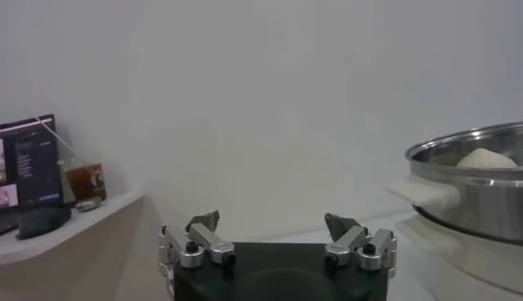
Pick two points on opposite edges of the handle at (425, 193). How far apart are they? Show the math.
Physical span ≈ 8.2 cm
Edges: (391, 184), (459, 202)
Span in the image = √((459 − 391)² + (202 − 184)²) = 70 px
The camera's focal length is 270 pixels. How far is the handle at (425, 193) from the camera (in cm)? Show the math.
Distance from the camera = focal length × physical span ÷ span in the image = 270 × 8.2 ÷ 70 = 31.6 cm
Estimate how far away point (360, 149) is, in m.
0.703
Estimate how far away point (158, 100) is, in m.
0.711
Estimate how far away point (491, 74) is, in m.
0.656
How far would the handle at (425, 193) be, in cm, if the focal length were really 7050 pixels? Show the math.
Distance from the camera = focal length × physical span ÷ span in the image = 7050 × 8.2 ÷ 70 = 825.9 cm
